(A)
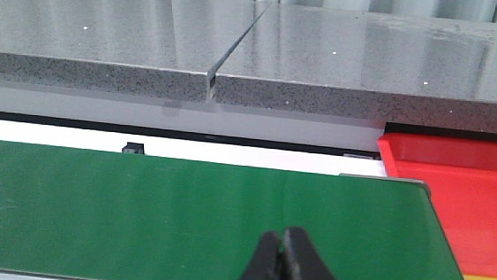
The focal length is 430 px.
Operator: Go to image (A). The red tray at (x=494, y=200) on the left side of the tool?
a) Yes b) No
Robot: b
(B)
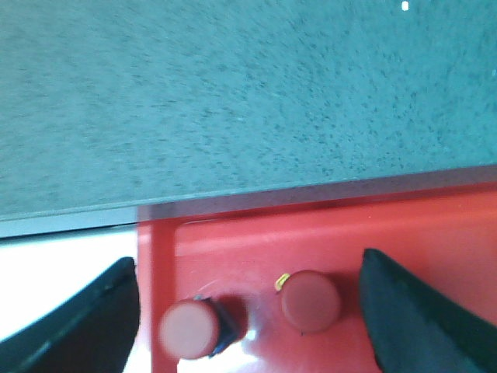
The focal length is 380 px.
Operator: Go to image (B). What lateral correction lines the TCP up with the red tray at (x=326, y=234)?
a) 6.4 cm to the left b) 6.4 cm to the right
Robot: b
